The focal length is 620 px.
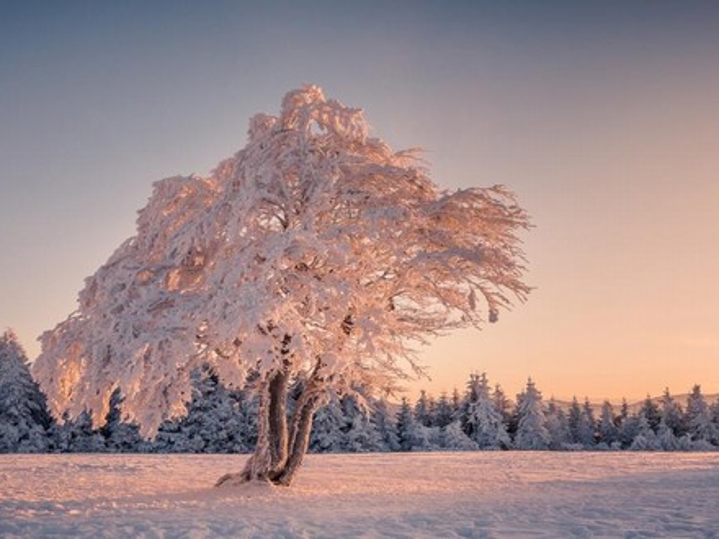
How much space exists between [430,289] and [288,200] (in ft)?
14.6

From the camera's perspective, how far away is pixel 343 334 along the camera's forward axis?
49.4 ft

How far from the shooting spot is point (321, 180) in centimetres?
1554

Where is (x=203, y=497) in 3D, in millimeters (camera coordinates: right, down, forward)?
(-3594, 5261, 14579)

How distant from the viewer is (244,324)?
507 inches

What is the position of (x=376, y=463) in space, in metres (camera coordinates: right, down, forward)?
(0.80, 8.87, 28.57)

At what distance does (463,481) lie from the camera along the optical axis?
20.1 meters

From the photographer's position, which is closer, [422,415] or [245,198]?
[245,198]

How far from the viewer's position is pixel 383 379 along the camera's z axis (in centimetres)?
1761

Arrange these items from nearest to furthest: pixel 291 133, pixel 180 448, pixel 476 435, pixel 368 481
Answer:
pixel 291 133
pixel 368 481
pixel 180 448
pixel 476 435

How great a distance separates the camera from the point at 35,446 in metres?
47.9

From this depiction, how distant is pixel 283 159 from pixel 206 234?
8.78ft

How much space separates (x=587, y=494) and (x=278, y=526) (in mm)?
8673

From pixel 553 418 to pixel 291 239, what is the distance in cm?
6400

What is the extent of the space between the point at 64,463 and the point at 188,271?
50.3 ft

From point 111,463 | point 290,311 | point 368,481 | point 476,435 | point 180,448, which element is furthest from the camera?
point 476,435

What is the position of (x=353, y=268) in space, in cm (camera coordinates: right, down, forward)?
(-13, -2, 1527)

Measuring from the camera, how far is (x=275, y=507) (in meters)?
12.6

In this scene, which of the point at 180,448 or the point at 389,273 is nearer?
the point at 389,273

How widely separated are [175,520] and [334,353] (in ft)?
15.2

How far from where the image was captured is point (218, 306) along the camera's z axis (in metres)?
13.3

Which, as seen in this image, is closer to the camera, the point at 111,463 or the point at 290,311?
the point at 290,311

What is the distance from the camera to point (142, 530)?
10.0 meters
